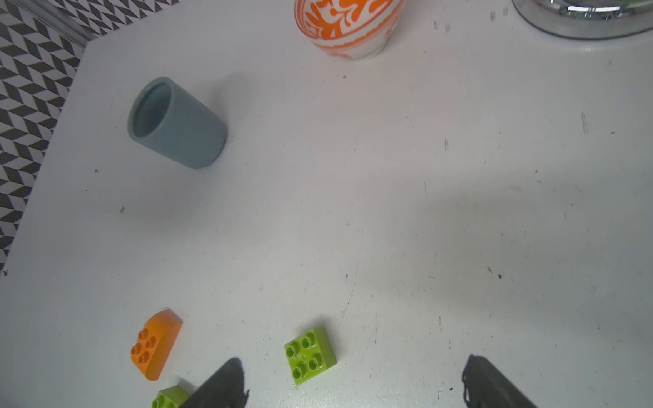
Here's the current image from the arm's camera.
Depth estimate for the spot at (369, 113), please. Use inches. 10.1 inches
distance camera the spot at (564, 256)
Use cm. 16.5 centimeters
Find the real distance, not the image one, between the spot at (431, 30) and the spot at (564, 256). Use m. 0.215 meters
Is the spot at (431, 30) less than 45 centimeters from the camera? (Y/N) Y
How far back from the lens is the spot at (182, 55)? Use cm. 42.6 centimeters
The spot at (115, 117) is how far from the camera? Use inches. 18.1 inches
